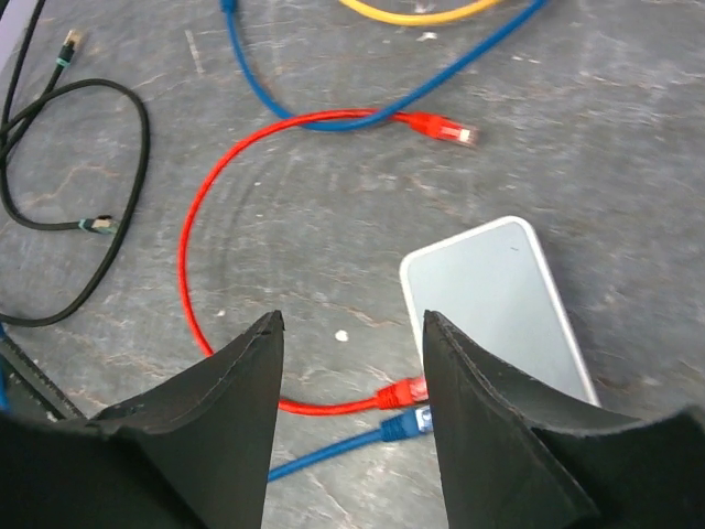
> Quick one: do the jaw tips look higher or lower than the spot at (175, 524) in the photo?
higher
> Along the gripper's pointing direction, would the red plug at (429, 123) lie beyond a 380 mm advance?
no
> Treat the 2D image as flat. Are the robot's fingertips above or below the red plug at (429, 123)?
below
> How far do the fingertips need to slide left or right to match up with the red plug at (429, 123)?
right 44 mm
